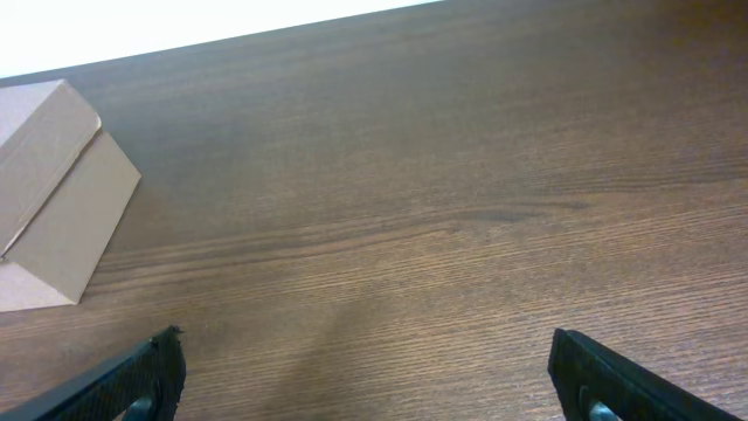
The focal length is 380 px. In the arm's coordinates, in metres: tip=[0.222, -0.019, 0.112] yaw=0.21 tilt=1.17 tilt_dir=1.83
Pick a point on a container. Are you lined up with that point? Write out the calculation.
Container: at (53, 199)
Where the gripper would land if lowered vertically: below the picture
Offset right in the picture ≈ -0.226 m
Offset up in the picture ≈ 0.135 m
Picture right, in the arm's axes = (cos(yaw), sin(yaw)) = (cos(0.21), sin(0.21)) = (0.978, 0.208)
Picture up, in the arm's axes = (-sin(yaw), cos(yaw)) = (-0.208, 0.978)
Move = offset right · picture right + offset up · picture up = -0.226 · (0.978, 0.208) + 0.135 · (-0.208, 0.978) = (-0.249, 0.085) m
New position = tip + move = (0.222, -0.019) + (-0.249, 0.085) = (-0.027, 0.066) m
Distance to move = √((-0.249)² + 0.085²) = 0.263 m
Lined up (within 0.02 m)? 0.263 ≥ 0.02, so no
